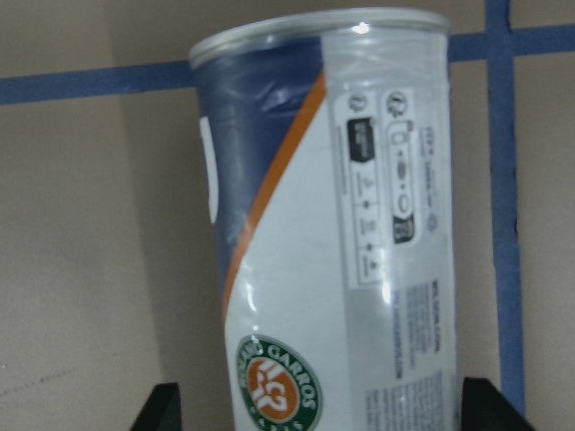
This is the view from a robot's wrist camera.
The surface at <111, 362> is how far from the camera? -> 0.189 metres.
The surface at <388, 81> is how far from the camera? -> 0.105 metres.
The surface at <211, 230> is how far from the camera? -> 0.180 metres.
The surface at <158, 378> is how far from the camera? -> 0.189 metres.
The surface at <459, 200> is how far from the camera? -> 0.176 metres.
